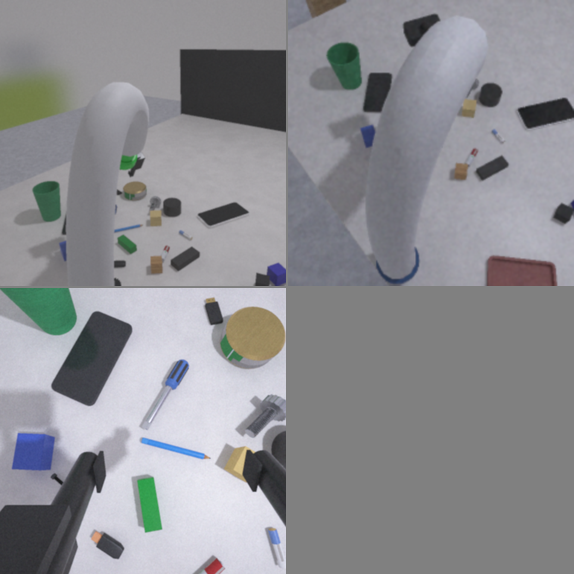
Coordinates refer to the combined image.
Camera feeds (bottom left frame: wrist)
Prompt: Quick check: fingertips to the block at column 149, row 505, along the approach axis, how far, in cm? Just the number.
Response: 11.0

Prompt: Distance and direction, both horizontal and vertical, from the gripper's aim to the bolt at column 56, row 479, in cm? Just the number. Positive means right and down.
Response: [-13.8, 11.8]

Prompt: How far do I shift left or right to line up with the block at column 149, row 505, in cm? Just the number. Use signs: + is right.
Response: -1.5

Prompt: Is the pen at column 174, row 448 located at the right of the gripper, in this picture?
Response: yes

Prompt: Where does the plug at column 108, row 545 sit laterally compared with the fingertips, in cm? Just the number. Count right as positive.
Response: -6.6

Prompt: find the forward offset of the bolt at column 56, row 479 from the fingertips along the tool axis
Use cm. Just the number.
Response: 13.6

